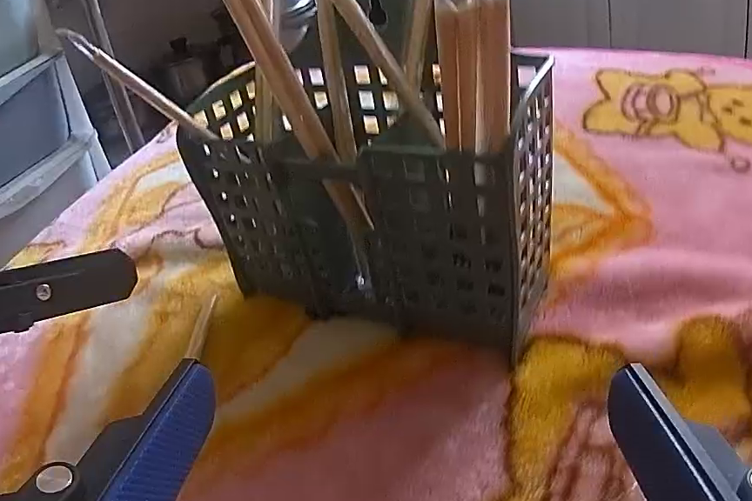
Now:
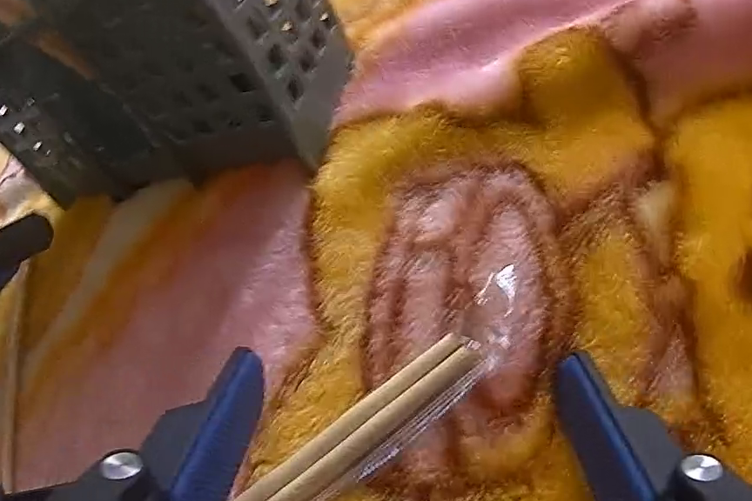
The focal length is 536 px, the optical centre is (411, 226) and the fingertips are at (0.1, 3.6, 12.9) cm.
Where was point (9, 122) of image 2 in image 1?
[228, 208]
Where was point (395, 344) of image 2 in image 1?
out of view
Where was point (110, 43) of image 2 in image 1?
[404, 219]
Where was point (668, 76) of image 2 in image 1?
out of view
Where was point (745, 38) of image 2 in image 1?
out of view
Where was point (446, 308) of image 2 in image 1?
[604, 491]
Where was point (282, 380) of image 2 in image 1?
out of view
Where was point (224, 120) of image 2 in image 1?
[461, 305]
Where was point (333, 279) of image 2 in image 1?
[524, 452]
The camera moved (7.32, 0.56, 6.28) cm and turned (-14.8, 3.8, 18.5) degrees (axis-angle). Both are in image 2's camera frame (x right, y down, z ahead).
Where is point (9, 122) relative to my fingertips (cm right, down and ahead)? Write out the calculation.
Same point in image 1: (228, 208)
Lens distortion: too large to triangulate
Estimated depth: about 19.5 cm
Right of the camera: about -18.8 cm
Down from the camera: about -4.9 cm
Offset = (right, down, depth) - fingertips = (-18.8, -4.9, 19.5) - (0.1, 3.6, 12.9) = (-18.9, -8.5, 6.6) cm
Between the fingers? no
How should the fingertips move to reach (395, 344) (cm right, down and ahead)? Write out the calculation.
Same point in image 1: out of view, so can't triangulate
Estimated depth: about 13.6 cm
Right of the camera = (x - centre x) * depth / focal length = (395 - 411) * 13.6 / 536 = -0.4 cm
Down from the camera = (y - centre y) * depth / focal length = (344 - 226) * 13.6 / 536 = 3.0 cm
Offset = (right, down, depth) - fingertips = (-0.4, 3.0, 13.6) - (0.1, 3.6, 12.9) = (-0.5, -0.6, 0.7) cm
Between the fingers? maybe
